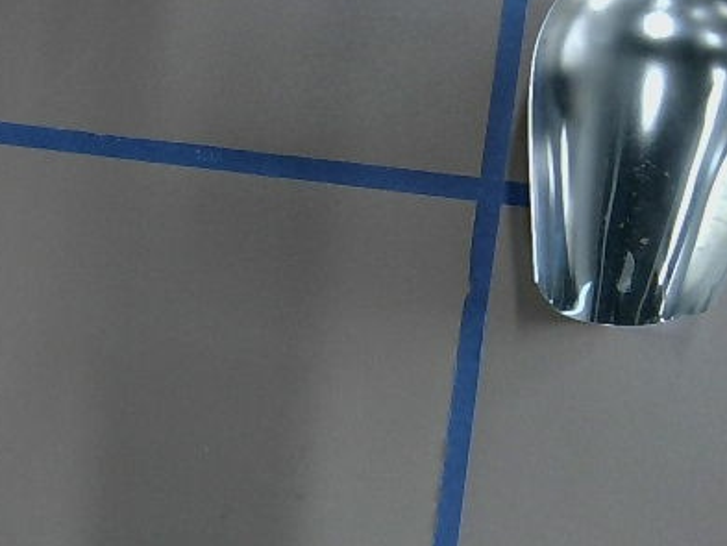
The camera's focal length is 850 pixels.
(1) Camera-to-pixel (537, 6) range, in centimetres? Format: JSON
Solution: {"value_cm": 37.3}
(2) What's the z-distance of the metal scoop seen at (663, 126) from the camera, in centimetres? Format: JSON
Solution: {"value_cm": 34.2}
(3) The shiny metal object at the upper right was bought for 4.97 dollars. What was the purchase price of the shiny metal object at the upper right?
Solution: It was bought for 4.97 dollars.
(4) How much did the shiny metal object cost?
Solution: Can't tell from the photo.
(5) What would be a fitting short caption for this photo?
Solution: Shiny metal scoop above blue-lined grey surface
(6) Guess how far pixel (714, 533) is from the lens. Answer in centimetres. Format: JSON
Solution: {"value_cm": 36.5}
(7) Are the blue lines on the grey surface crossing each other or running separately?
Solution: The blue lines are crossing each other.
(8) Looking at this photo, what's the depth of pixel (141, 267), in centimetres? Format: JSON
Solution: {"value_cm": 36.7}
